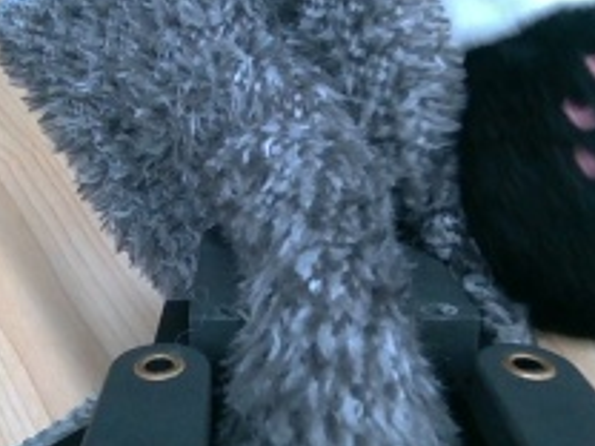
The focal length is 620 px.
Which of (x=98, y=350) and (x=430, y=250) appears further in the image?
(x=98, y=350)

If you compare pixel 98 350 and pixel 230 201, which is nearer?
pixel 230 201

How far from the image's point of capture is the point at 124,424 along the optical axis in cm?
6.1

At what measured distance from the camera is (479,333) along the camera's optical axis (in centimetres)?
8.1

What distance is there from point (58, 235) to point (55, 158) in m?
0.029

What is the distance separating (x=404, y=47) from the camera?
0.102 m

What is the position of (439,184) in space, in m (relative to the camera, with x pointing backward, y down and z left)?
(-0.102, -0.006, -0.023)

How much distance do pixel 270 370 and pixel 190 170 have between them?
0.041 m

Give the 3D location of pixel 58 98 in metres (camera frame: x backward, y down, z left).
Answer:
(-0.116, -0.024, 0.046)

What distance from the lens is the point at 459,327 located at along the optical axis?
0.263ft

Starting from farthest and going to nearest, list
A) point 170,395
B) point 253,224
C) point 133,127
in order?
point 133,127 → point 253,224 → point 170,395

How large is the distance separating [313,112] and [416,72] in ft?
0.063

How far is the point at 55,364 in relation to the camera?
0.163 metres

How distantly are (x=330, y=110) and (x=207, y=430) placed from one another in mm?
53

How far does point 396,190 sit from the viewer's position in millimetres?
100

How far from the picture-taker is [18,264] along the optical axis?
0.177 meters

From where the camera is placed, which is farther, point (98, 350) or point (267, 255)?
point (98, 350)

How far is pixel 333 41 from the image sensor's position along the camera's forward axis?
0.107 meters

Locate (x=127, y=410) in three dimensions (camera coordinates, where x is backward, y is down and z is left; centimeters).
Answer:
(-6.3, 2.0, 1.8)

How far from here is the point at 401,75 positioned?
10.1 centimetres

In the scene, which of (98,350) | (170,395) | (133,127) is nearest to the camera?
(170,395)

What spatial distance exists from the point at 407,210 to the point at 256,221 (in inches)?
1.07
